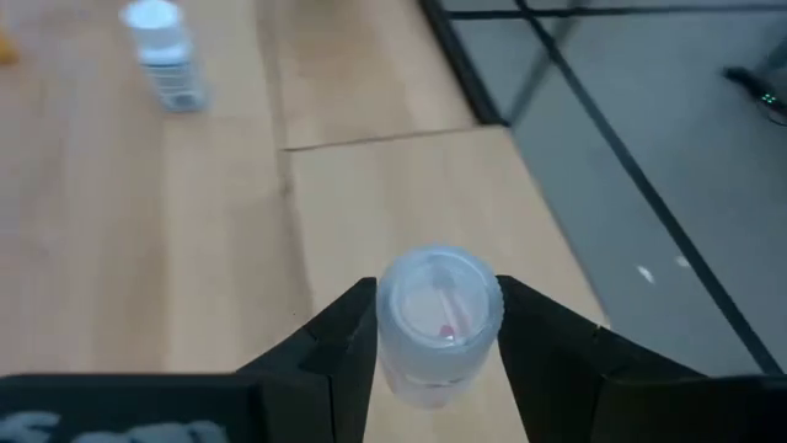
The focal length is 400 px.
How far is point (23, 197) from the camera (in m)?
0.309
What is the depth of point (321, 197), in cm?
29.4
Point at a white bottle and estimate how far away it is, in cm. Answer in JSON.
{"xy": [151, 17], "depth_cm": 31.0}
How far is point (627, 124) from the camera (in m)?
1.755
